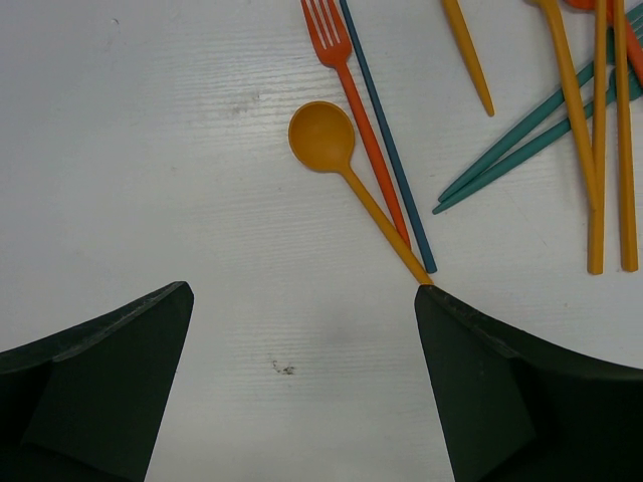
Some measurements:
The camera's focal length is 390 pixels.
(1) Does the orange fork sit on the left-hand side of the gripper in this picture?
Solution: no
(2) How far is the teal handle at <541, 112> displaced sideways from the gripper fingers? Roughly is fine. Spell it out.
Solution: right fourteen centimetres
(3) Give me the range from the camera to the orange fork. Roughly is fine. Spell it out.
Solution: twenty-five centimetres
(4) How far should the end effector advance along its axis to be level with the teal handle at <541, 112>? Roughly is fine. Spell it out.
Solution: fourteen centimetres
